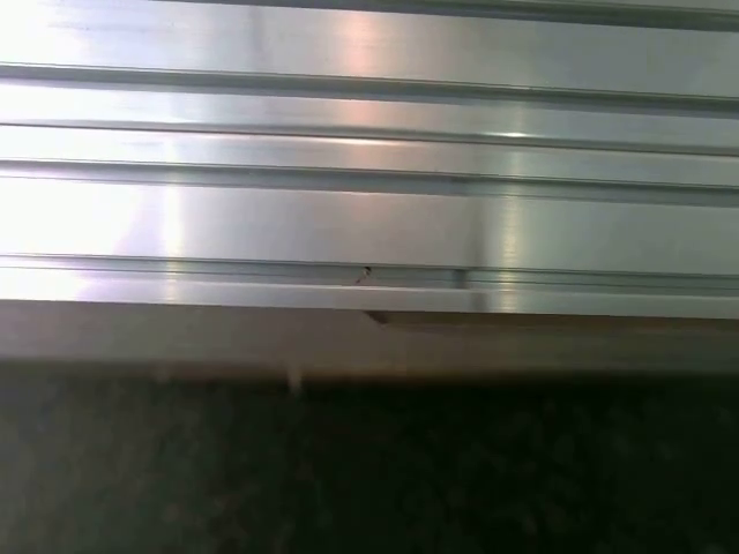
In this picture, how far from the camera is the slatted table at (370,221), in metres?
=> 0.203 metres.
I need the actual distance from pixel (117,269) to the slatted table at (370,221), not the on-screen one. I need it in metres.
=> 0.115 metres.
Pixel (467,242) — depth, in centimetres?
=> 20.5 centimetres.
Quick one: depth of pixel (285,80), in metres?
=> 0.195 metres.
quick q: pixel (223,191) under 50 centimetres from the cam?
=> Yes.
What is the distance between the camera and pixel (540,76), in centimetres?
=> 19.8 centimetres.
